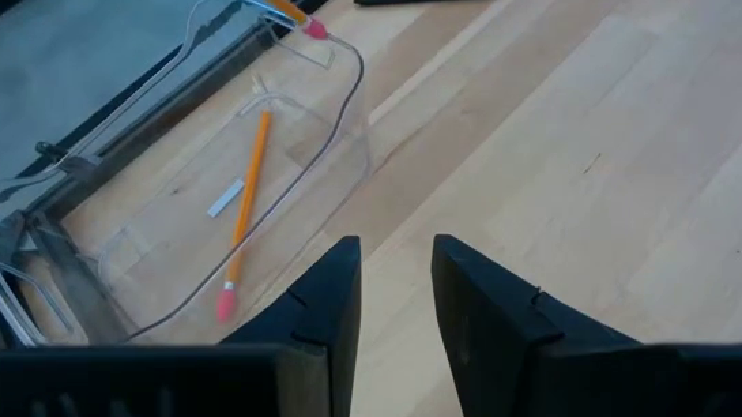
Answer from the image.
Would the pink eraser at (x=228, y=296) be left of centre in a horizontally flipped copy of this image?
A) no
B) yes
A
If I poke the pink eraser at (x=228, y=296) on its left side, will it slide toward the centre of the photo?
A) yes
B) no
A
